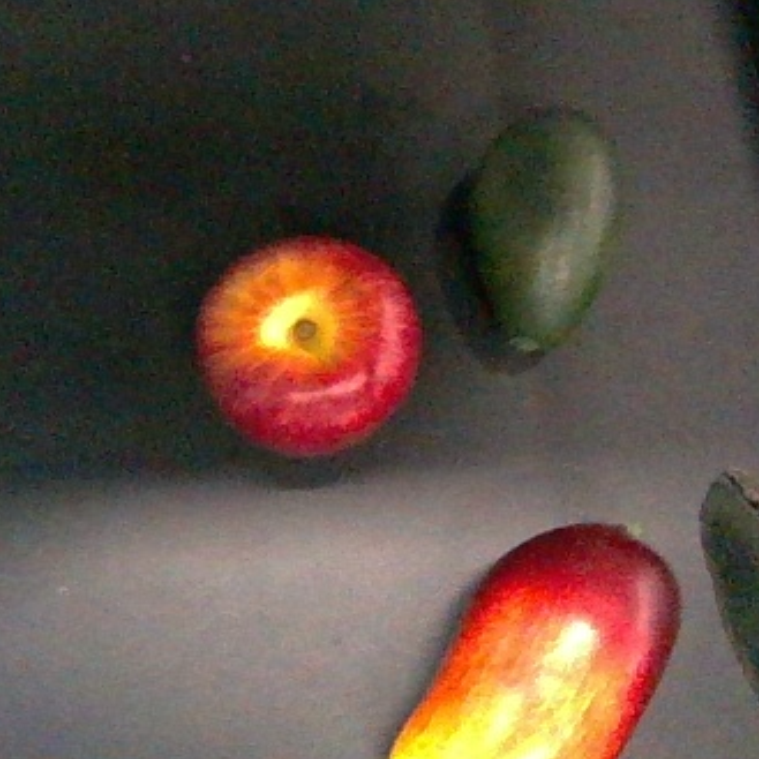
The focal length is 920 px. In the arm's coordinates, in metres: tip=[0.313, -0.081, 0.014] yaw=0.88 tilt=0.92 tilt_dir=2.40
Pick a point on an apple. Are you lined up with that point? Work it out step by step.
Apple: pixel (307, 326)
Spot straight below the gripper: (220, 614)
Error right in the image ~ 0.024 m
Error up in the image ~ 0.084 m
Image right, in the arm's axes = (cos(yaw), sin(yaw)) = (cos(0.88), sin(0.88)) = (0.637, 0.771)
Image up, in the arm's axes = (-sin(yaw), cos(yaw)) = (-0.771, 0.637)
Move = error right * image right + error up * image up = 0.024 * (0.637, 0.771) + 0.084 * (-0.771, 0.637) = (-0.049, 0.072) m
Target = tip + move = (0.313, -0.081) + (-0.049, 0.072) = (0.264, -0.009) m
Distance to move = sqrt((-0.049)**2 + 0.072**2) = 0.087 m
Lined up (within 0.02 m)? 0.087 >= 0.02, so no
